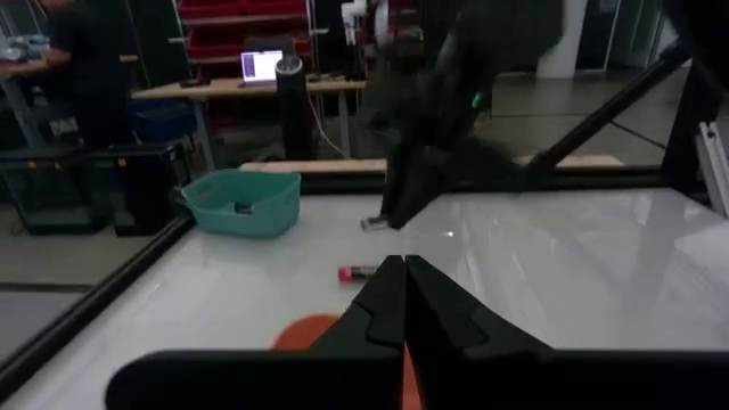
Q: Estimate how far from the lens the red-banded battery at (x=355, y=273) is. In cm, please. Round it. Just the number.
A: 40
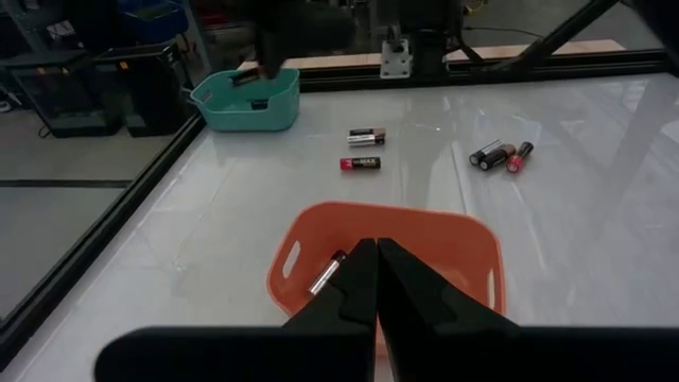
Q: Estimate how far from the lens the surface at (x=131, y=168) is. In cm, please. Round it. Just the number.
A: 203
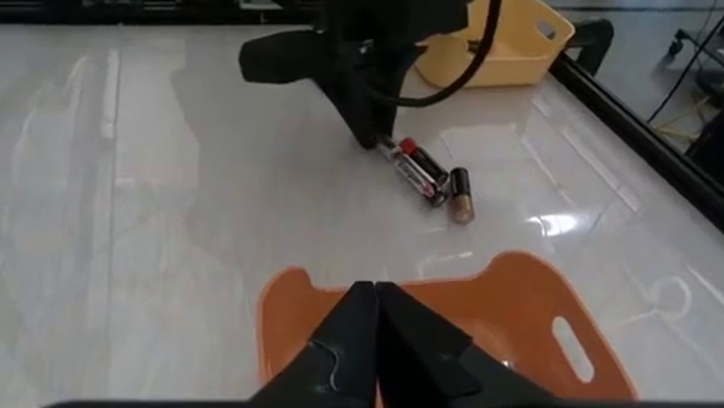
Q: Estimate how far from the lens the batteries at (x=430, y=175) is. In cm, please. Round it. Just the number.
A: 37
